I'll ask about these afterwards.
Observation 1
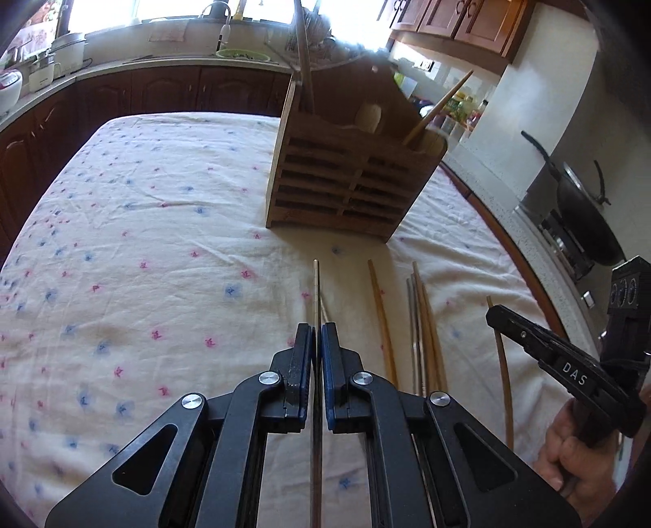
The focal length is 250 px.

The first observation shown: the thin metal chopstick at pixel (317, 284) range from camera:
20 cm
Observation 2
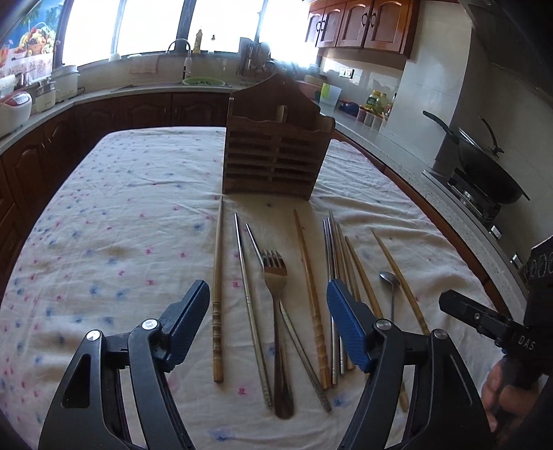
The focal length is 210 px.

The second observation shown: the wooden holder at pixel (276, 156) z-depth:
28 cm
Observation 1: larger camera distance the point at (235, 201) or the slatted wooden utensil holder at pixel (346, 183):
The point at (235, 201)
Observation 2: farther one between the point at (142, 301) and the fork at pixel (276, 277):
The fork at pixel (276, 277)
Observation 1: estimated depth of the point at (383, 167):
20 cm
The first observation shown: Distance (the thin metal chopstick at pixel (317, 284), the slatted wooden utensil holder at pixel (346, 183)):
9 cm
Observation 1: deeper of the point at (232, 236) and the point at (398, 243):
The point at (398, 243)
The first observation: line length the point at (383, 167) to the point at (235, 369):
20 cm
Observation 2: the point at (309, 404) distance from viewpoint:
12 cm
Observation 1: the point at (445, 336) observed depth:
22 cm
